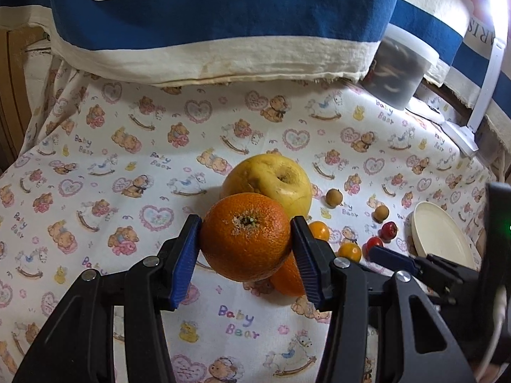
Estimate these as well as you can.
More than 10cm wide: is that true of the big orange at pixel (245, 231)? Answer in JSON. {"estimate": false}
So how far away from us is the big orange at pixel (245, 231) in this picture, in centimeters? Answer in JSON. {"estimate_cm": 9.8}
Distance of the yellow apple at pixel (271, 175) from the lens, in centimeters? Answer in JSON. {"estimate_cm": 18.6}
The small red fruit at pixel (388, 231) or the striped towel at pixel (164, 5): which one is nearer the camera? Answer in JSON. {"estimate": "striped towel"}
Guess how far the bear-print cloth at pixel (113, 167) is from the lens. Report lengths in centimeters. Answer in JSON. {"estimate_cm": 26.4}
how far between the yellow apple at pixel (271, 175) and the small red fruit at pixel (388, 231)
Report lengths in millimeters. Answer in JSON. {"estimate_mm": 203}
